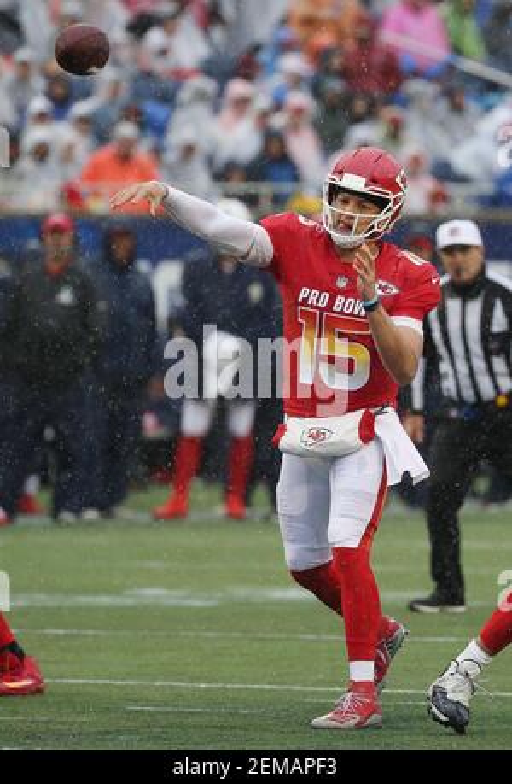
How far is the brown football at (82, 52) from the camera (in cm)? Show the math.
Opposite edges: (54, 49), (110, 49)
Physical size ≈ 20.2 cm
Size in pixels = 110 − 54 = 56 px
Focal length ≈ 4850 px
Distance = focal length × physical size / size in pixels = 4850 × 20.2 / 56 = 1749.5 cm
